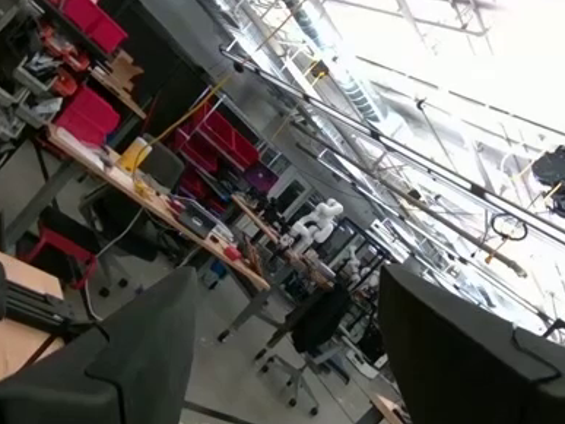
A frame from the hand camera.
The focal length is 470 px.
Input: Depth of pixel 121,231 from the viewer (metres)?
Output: 2.74 m
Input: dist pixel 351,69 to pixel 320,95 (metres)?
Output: 0.43 m
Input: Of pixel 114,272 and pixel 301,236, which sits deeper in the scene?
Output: Pixel 301,236
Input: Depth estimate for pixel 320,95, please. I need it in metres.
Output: 5.14 m
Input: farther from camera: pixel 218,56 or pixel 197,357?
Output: Pixel 218,56
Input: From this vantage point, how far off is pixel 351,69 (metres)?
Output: 4.93 m
